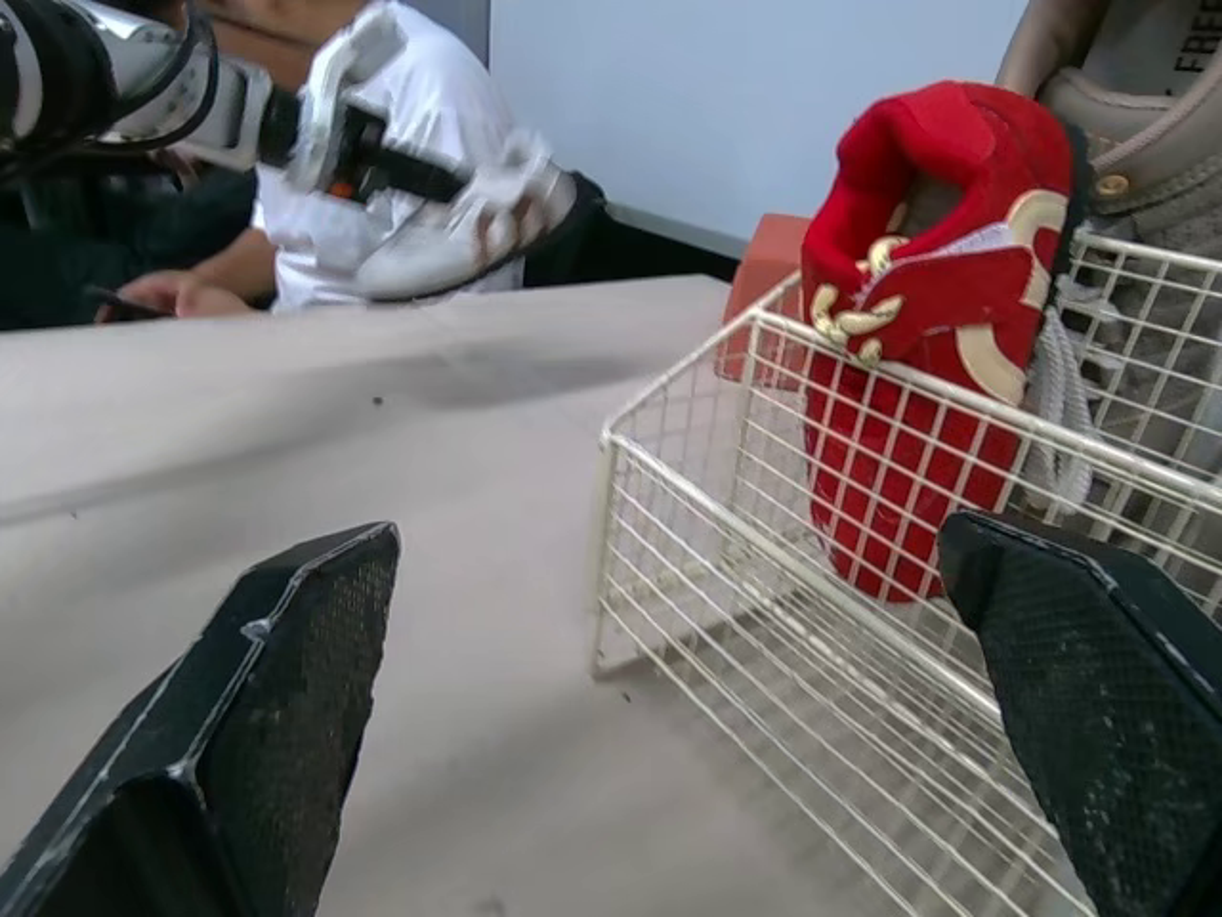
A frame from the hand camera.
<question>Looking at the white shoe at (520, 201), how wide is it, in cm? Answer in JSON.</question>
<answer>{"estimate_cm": 5.3}</answer>
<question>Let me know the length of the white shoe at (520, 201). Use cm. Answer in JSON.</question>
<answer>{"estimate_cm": 14.4}</answer>
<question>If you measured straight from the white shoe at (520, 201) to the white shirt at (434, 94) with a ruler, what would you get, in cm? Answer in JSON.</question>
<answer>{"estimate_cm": 41.2}</answer>
